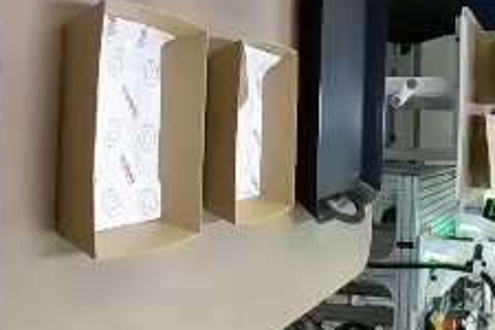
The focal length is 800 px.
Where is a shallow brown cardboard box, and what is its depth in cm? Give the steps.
Position in the image: (183, 53)
Opposite edges: (127, 255), (136, 4)
Apparent span = sqrt((136 - 127)^2 + (255 - 4)^2) = 251 px
True span ≈ 15.6 cm
Depth = focal length * true span / apparent span = 800 * 15.6 / 251 = 49.7 cm
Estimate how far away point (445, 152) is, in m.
2.59
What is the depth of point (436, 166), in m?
2.58
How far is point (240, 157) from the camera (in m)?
0.68
